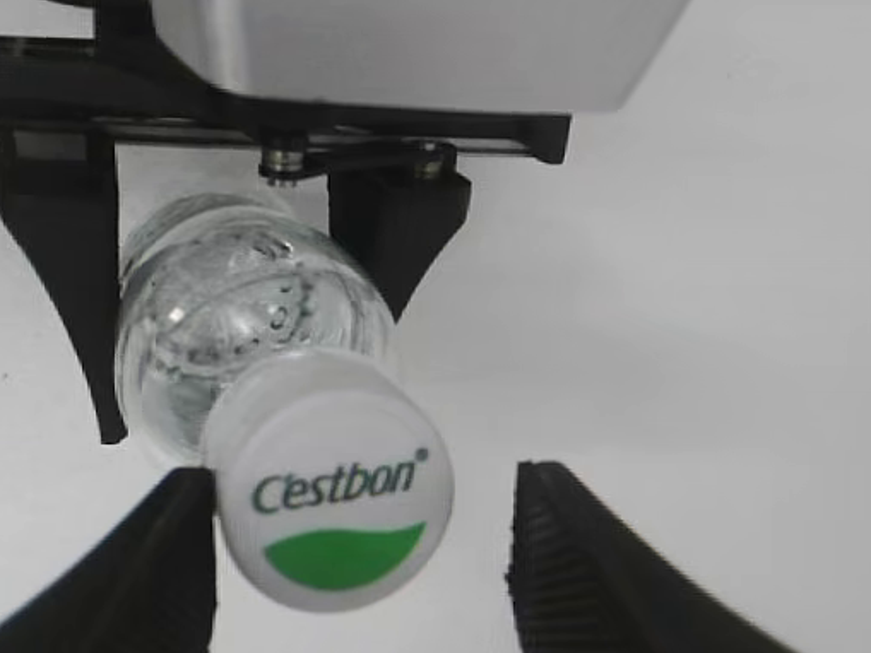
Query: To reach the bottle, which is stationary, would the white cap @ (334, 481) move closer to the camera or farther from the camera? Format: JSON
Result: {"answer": "farther"}
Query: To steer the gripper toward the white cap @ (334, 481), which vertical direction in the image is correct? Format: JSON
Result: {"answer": "up"}
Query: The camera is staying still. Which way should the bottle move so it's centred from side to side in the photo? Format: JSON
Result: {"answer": "right"}
